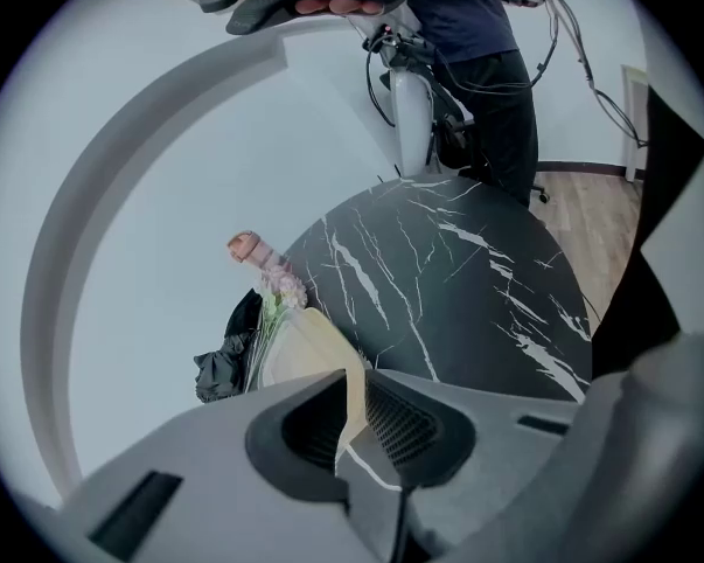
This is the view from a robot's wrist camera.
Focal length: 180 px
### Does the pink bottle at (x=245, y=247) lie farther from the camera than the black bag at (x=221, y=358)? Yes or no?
yes

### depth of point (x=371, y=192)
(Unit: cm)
Estimated at 44.6 centimeters.

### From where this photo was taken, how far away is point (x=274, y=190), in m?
About 0.600 meters.

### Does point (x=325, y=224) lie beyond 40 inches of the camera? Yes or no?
no

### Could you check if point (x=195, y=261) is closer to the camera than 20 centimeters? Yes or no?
no

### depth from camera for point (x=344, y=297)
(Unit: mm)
277 millimeters from the camera.

